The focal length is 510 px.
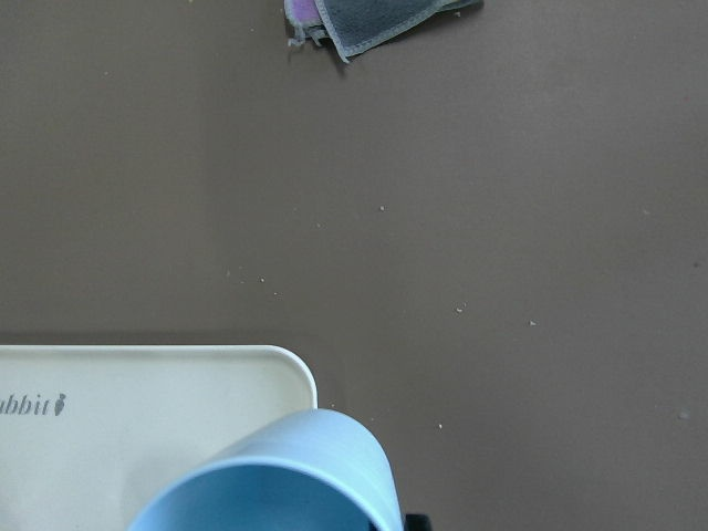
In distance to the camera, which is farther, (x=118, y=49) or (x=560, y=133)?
(x=118, y=49)

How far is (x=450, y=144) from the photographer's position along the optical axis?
1.100 ft

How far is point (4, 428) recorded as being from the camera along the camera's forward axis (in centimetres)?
37.9

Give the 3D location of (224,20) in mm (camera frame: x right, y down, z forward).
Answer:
(-92, -171, 358)

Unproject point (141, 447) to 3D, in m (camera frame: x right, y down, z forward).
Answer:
(-0.152, 0.131, 0.363)

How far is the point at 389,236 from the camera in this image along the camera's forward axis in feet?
1.12

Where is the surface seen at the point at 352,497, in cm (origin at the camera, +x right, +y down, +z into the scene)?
(-0.1, 7.5, 16.4)

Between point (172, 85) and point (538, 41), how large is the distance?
25.1 centimetres

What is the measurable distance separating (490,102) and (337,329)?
0.18 m

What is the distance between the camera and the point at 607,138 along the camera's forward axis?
322mm

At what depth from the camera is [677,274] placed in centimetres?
31.5

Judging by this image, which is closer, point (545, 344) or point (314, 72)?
point (545, 344)

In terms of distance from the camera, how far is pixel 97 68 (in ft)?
1.22

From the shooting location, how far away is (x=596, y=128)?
32.3 cm

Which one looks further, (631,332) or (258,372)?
(258,372)

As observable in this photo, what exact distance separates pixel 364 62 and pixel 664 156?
200mm

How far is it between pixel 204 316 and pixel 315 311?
3.15 inches

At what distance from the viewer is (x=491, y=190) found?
0.33 metres

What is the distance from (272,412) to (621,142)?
0.29 metres

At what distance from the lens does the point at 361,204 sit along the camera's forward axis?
13.53 inches
